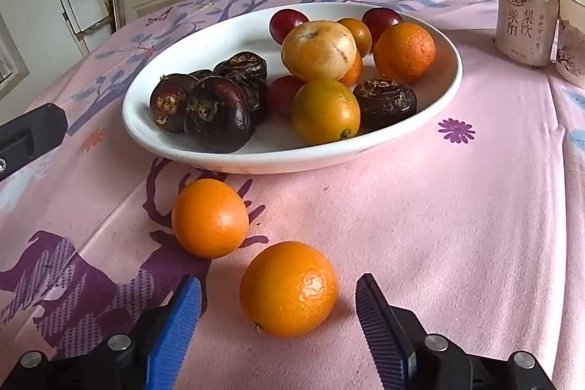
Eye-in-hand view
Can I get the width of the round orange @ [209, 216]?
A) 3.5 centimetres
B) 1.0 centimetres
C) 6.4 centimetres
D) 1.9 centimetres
A
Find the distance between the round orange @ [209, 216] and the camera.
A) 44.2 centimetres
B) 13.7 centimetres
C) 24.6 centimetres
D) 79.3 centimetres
B
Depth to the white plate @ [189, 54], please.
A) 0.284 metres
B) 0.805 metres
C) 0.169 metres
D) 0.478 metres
A
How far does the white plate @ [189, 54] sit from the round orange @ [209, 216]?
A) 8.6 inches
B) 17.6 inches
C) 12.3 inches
A
